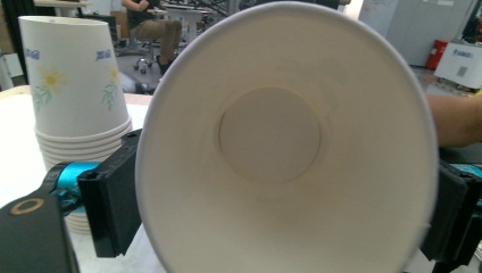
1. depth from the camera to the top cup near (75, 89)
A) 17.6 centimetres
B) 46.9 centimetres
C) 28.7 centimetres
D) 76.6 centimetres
A
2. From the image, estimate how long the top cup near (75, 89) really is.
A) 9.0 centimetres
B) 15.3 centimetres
A
